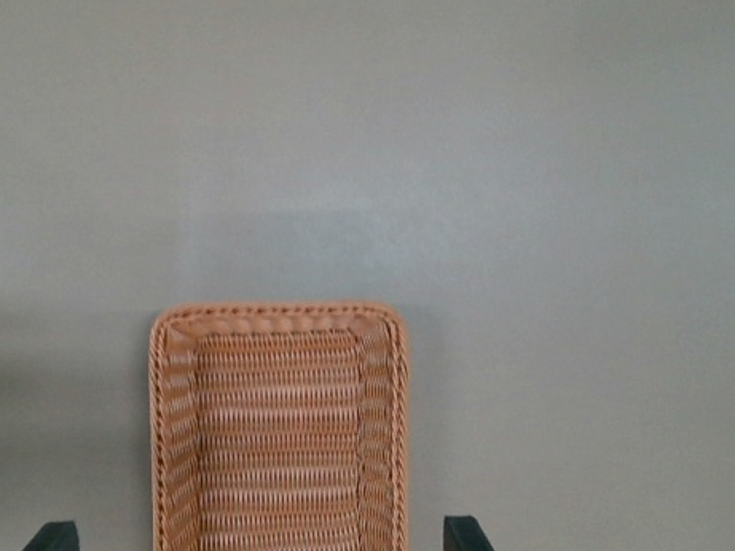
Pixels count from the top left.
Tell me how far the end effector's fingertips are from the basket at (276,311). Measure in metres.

Distance from the fingertips to the basket at (276,311): 0.439 metres.

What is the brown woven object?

A basket

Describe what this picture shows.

An empty brown woven basket sits on a plain grey surface, with two dark gripper tips showing at the bottom edge.

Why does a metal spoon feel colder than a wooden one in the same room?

Metal conducts heat away from your hand faster than wood does.

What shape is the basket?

It looks rectangular with rounded corners.

